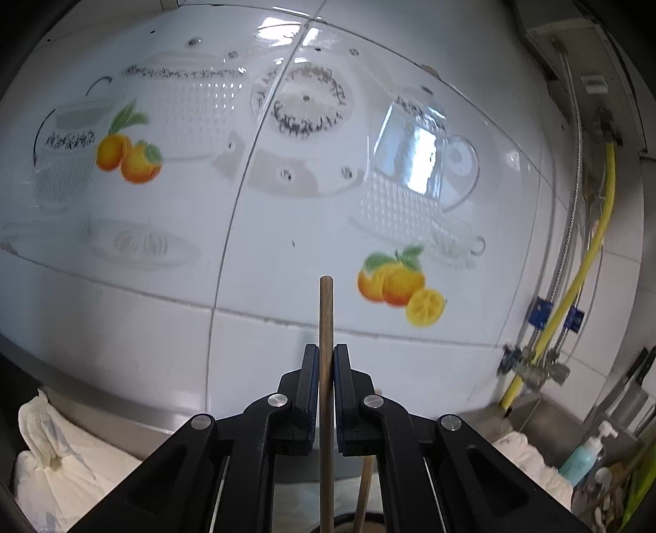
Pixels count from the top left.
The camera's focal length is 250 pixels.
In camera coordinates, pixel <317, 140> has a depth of 6.1 inches.
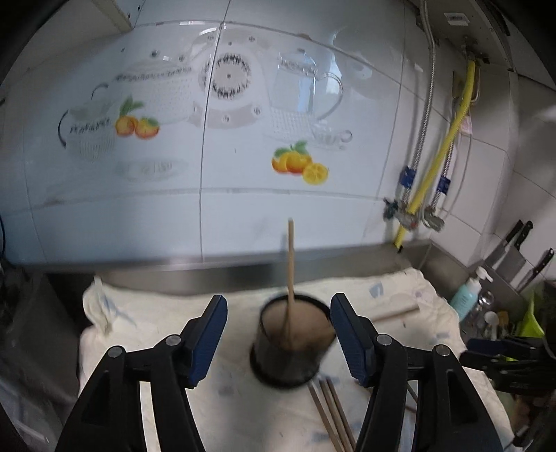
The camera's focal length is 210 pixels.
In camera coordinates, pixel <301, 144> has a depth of 11.7 inches.
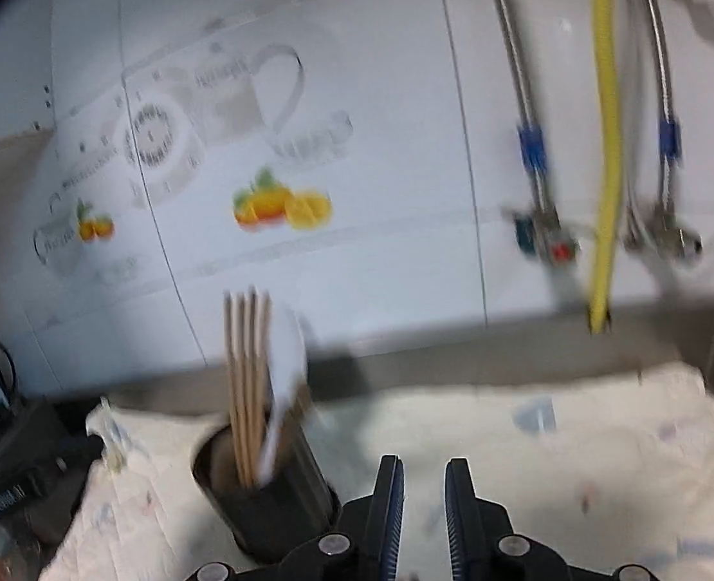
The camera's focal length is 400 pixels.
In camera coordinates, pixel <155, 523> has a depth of 14.4 inches.
